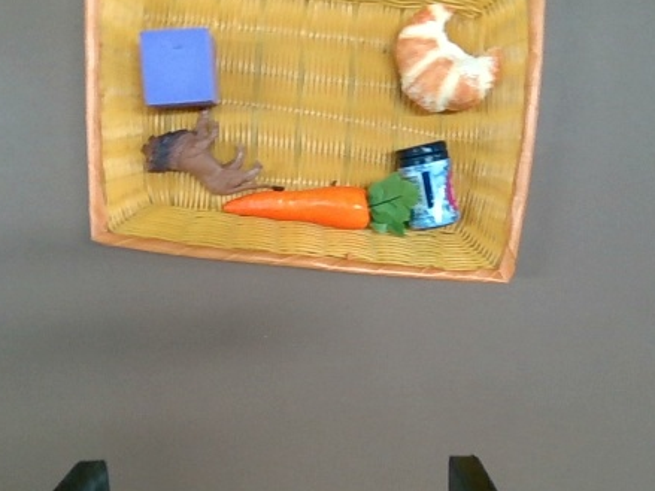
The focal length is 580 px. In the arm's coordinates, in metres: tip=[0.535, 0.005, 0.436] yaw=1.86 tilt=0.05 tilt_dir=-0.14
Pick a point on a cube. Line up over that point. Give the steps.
Cube: pixel (178, 58)
Where the gripper would land: (312, 254)
Error right in the image ≈ -0.115 m
Error up in the image ≈ 0.175 m
Image right, in the arm's axes = (cos(yaw), sin(yaw)) = (cos(1.86), sin(1.86)) = (-0.285, 0.958)
Image up, in the arm's axes = (-sin(yaw), cos(yaw)) = (-0.958, -0.285)
Move = error right × image right + error up × image up = -0.115 × (-0.285, 0.958) + 0.175 × (-0.958, -0.285) = (-0.135, -0.160) m
New position = tip + move = (0.535, 0.005) + (-0.135, -0.160) = (0.400, -0.155) m
Distance to move = √((-0.135)² + (-0.160)²) = 0.209 m
Lined up before the move (within 0.02 m)? 0.209 ≥ 0.02, so no
